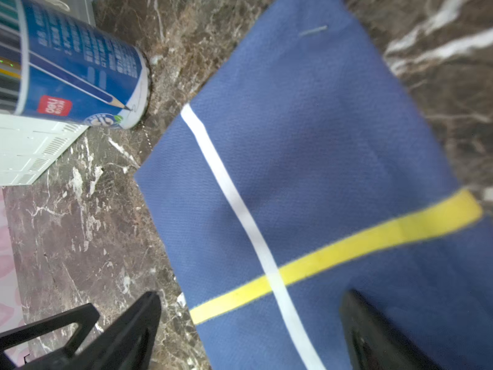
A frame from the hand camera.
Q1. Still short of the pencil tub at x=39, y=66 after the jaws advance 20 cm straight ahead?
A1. No.

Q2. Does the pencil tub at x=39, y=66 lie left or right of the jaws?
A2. Left.

